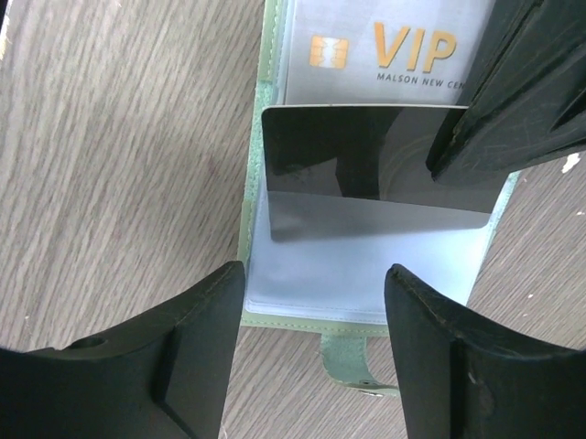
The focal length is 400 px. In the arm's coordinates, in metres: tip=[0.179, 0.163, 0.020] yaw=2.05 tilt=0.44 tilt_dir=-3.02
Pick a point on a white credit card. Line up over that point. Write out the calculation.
White credit card: at (379, 50)
Spot straight below the gripper: (308, 261)
Offset right in the image ≈ 0.023 m
Offset up in the image ≈ 0.076 m
Image right, in the arm's axes = (cos(yaw), sin(yaw)) = (cos(2.05), sin(2.05)) = (-0.461, 0.887)
Image up, in the arm's axes = (-sin(yaw), cos(yaw)) = (-0.887, -0.461)
Move = offset right * image right + offset up * image up = 0.023 * (-0.461, 0.887) + 0.076 * (-0.887, -0.461) = (-0.078, -0.015) m
Target = tip + move = (0.179, 0.163) + (-0.078, -0.015) = (0.101, 0.148) m
Distance to move = sqrt((-0.078)^2 + (-0.015)^2) = 0.079 m
Lined up before moving (within 0.02 m)? 0.079 >= 0.02, so no
